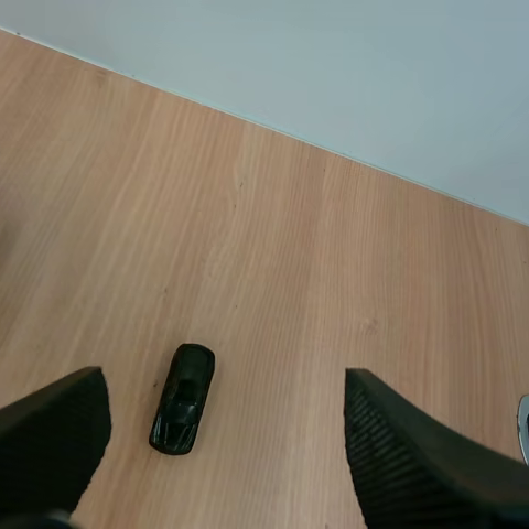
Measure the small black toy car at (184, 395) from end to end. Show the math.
Actual span ≈ 6.7 cm
Endpoints: (167, 453), (199, 345)
Apparent span = √((199 - 167)² + (453 - 345)²) = 113 px
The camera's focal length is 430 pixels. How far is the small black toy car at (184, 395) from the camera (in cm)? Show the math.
Depth = focal length × actual span / apparent span = 430 × 6.7 / 113 = 25.5 cm
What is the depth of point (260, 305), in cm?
32.6
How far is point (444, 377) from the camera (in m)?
0.351
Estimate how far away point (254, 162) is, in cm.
38.1
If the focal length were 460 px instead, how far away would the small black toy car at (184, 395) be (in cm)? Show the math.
Depth = focal length × actual span / apparent span = 460 × 6.7 / 113 = 27.3 cm
